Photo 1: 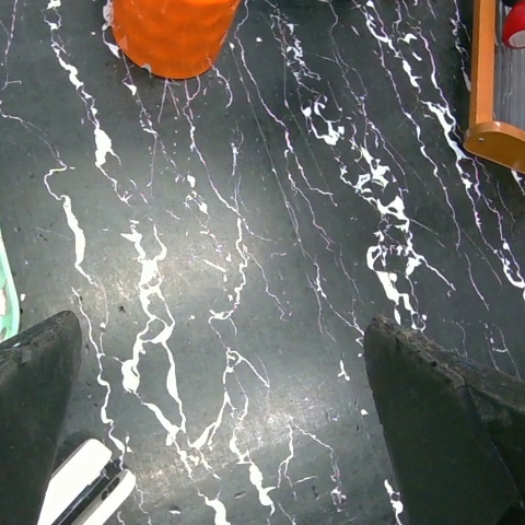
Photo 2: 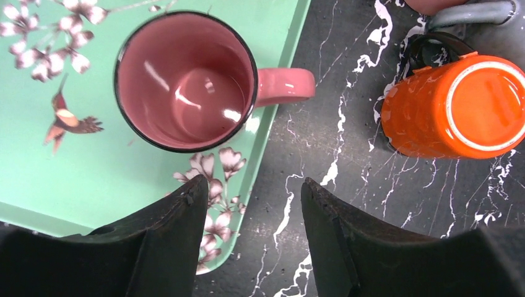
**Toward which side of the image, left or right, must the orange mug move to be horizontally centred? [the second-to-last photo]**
Right.

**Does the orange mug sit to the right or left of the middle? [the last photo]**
Right.

